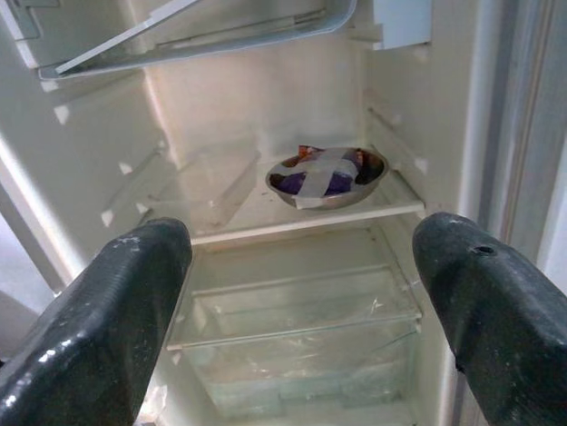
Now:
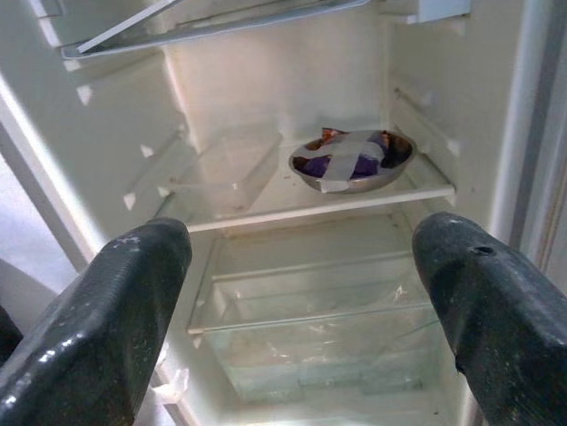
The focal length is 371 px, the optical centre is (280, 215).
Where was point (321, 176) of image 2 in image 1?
[296, 193]
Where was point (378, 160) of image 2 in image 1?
[352, 177]
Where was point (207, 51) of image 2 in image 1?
[186, 70]
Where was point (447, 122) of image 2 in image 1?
[415, 141]
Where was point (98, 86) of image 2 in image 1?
[76, 106]
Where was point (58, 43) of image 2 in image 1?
[35, 64]
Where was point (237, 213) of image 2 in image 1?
[214, 229]
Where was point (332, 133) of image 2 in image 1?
[308, 150]
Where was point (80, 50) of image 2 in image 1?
[58, 71]
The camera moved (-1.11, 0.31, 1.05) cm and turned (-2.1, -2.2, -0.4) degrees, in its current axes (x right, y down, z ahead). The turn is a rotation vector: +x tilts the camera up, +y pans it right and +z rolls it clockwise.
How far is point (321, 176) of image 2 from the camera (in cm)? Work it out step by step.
Match in image 1: (296, 193)
Lens distortion: small
With the camera's turn undone = (296, 193) rotated by (2.1, 2.2, 0.4) degrees = (311, 179)
Parallax in x = 311 - 321 = -10 px
Pixels from centre = 311 - 280 = 31 px
Depth = (focal length · move right - pixels from centre · move ahead) / parallax = (371 · (-1.11) - 31 · 1.05) / (-10) = (-411.81 - 32.55) / (-10) = -444.36 / (-10) = 44.4 cm
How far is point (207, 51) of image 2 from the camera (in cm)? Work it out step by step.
Match in image 1: (186, 70)
Lens distortion: small
With the camera's turn undone = (186, 70) rotated by (2.1, 2.2, 0.4) degrees = (201, 55)
Parallax in x = 201 - 207 = -6 px, too small to triangulate
Estimated depth ≈ 57.5 cm
